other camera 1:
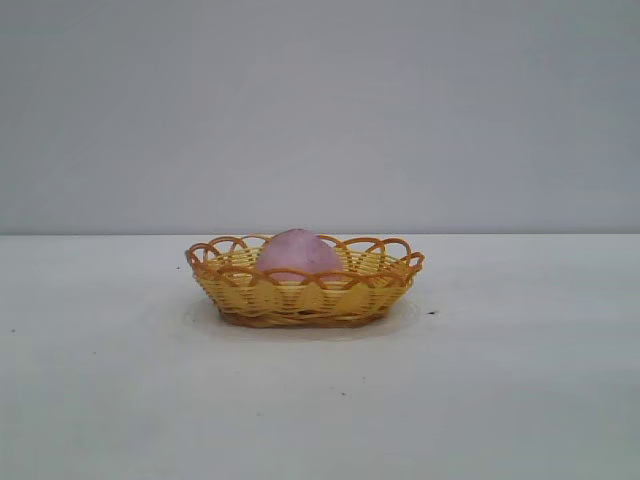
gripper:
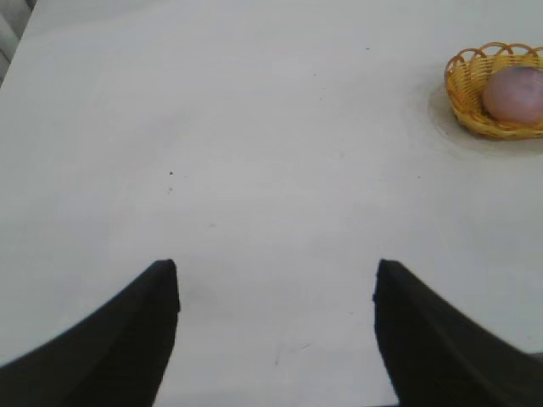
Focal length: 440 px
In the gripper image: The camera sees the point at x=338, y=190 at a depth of 16 inches.
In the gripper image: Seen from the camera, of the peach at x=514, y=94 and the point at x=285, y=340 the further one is the peach at x=514, y=94.
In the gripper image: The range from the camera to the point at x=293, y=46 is 21 inches.
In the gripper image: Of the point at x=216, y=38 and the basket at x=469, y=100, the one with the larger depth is the point at x=216, y=38.
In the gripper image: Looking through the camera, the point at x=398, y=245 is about 15 inches away.
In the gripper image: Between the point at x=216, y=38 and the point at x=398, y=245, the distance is 13 inches.
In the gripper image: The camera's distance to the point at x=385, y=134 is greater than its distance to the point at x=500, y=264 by 3 inches.
